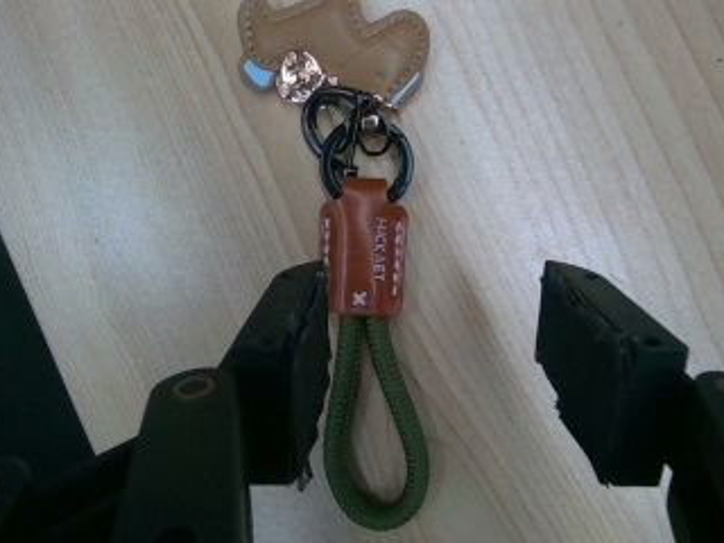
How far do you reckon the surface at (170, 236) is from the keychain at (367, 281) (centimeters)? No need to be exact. about 7 cm
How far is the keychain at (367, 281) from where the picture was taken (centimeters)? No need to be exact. about 14 cm
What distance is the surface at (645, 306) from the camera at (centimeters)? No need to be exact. about 14 cm
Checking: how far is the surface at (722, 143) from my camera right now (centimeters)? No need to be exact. about 14 cm
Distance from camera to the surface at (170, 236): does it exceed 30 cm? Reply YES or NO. NO
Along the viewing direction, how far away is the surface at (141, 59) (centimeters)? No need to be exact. about 16 cm
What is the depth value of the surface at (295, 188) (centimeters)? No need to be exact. about 15 cm
